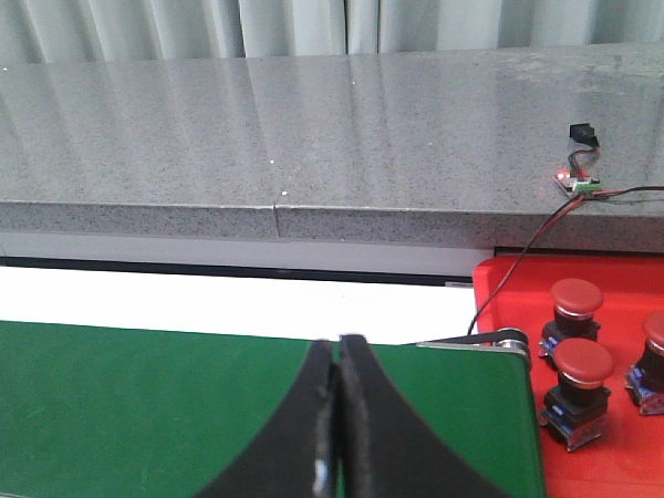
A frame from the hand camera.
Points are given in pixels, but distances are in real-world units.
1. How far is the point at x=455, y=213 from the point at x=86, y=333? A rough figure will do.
Approximately 338 millimetres
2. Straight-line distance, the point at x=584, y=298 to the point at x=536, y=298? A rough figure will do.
Approximately 118 millimetres
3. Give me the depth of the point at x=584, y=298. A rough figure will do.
Approximately 420 millimetres
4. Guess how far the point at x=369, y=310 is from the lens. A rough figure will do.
Approximately 550 millimetres
